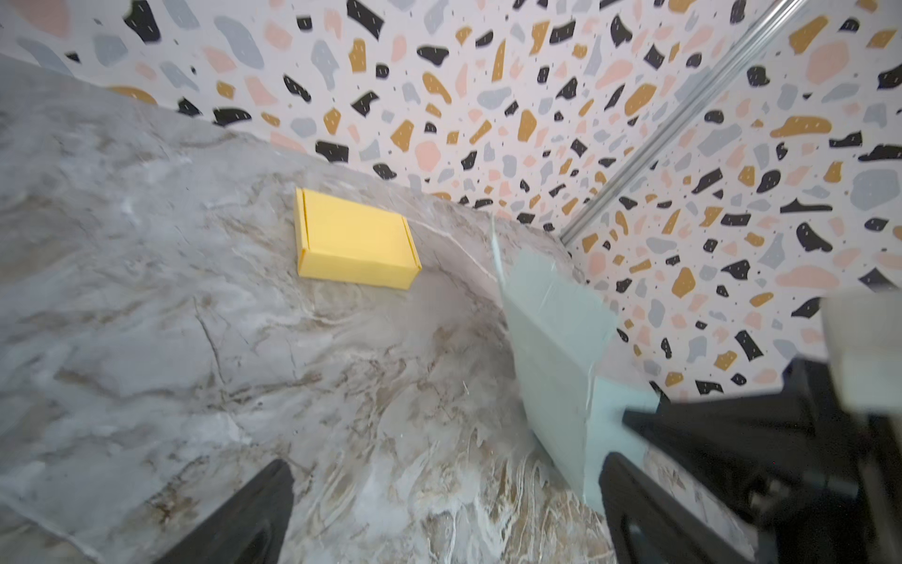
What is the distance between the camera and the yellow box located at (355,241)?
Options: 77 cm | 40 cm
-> 40 cm
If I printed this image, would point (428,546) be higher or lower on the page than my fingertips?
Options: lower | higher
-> lower
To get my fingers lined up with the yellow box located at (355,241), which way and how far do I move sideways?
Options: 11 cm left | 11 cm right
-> 11 cm left
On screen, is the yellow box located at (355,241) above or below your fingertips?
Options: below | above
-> above
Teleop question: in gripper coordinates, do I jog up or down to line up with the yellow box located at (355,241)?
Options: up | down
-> down
